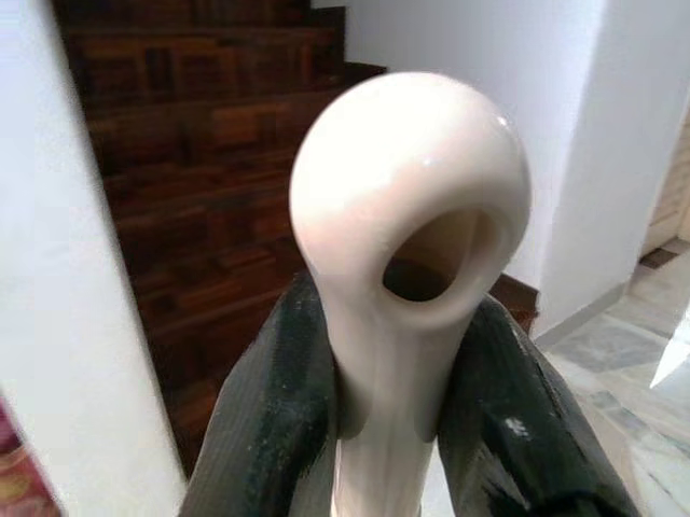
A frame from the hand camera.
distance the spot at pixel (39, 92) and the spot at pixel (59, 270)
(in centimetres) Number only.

16.9

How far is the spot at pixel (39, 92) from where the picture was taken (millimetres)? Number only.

368

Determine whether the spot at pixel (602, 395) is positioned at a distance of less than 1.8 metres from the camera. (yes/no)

Yes

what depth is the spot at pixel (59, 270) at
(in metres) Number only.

0.435

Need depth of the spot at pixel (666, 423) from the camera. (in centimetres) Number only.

97.4

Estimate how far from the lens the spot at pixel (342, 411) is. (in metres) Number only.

0.074

